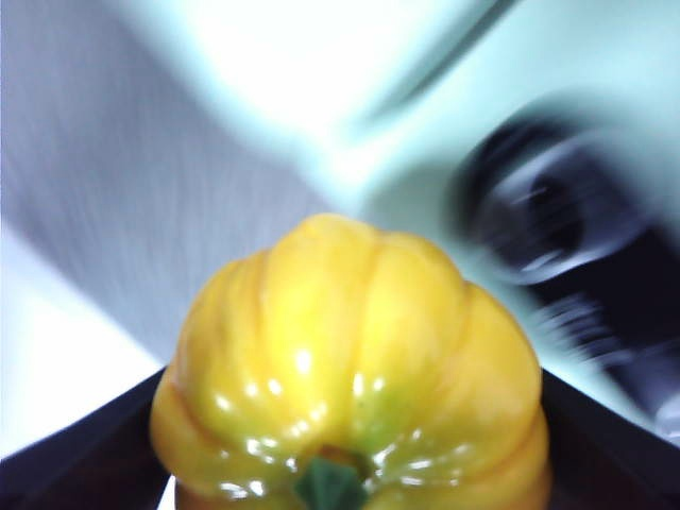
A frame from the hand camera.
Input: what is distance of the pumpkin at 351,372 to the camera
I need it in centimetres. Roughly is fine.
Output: About 8 centimetres.
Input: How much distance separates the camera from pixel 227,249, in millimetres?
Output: About 228 millimetres.
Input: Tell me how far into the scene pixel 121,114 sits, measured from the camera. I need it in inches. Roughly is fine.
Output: About 8 inches.
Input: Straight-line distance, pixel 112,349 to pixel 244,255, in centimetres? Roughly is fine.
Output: About 9 centimetres.
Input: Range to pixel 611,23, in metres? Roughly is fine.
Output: About 0.13 metres.
